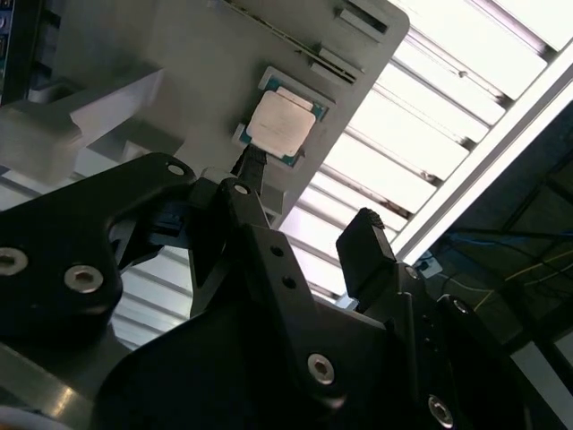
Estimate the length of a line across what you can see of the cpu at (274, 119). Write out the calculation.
Real span ≈ 4.3 cm
Edge pixels: (255, 109), (306, 137)
Span in pixels = √((306 - 255)² + (137 - 109)²) = 58 px
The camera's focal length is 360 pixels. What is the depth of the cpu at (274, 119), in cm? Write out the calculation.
Depth = focal length × real span / span in pixels = 360 × 4.3 / 58 = 26.7 cm
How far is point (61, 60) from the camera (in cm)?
26.2
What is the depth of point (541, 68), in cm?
26.1
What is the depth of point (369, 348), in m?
0.085
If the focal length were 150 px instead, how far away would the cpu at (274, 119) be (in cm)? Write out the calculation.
Depth = focal length × real span / span in pixels = 150 × 4.3 / 58 = 11.1 cm
